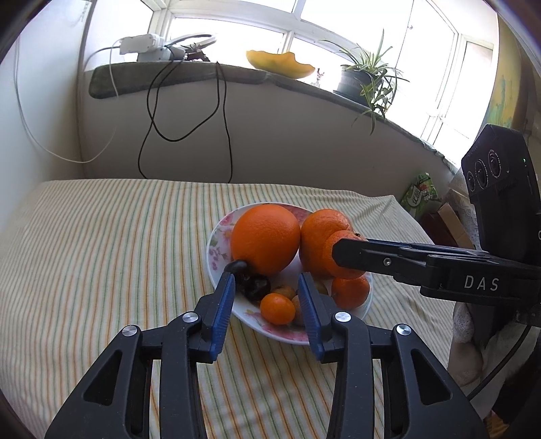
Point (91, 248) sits 17 centimetres from the camera.
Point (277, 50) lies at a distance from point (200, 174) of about 96 centimetres.
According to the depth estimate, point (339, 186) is 64 centimetres from the camera.
